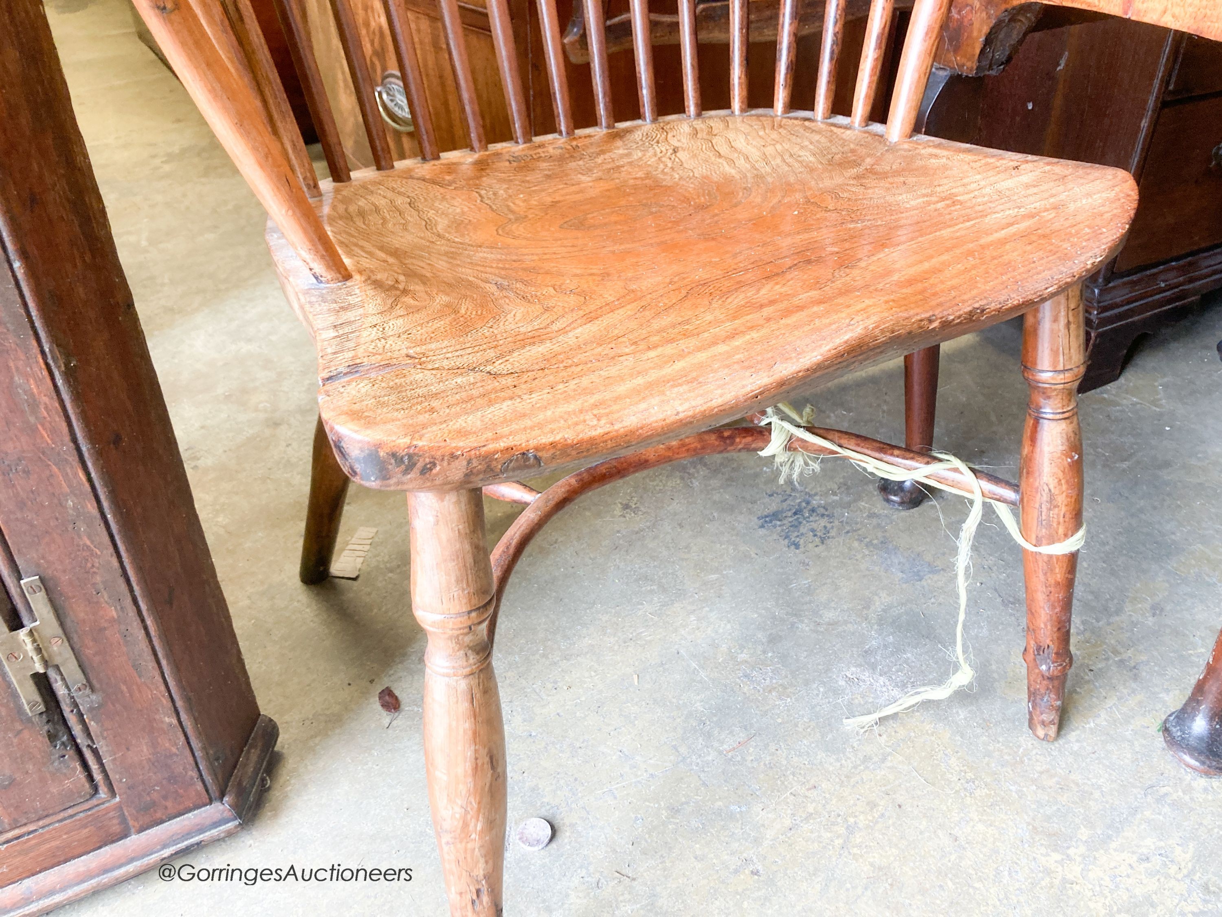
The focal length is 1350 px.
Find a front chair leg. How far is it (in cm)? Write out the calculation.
Location: (1049, 499)
Opposite edges: (1045, 737), (1056, 297)
Apparent size = sqrt((1056 - 1045)**2 + (737 - 297)**2) = 440 px
True size ~ 36.0 cm
Distance = focal length * true size / apparent size = 1350 * 36.0 / 440 = 110.5 cm
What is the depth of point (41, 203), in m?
0.95
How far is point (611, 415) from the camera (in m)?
0.82
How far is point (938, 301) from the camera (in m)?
0.90
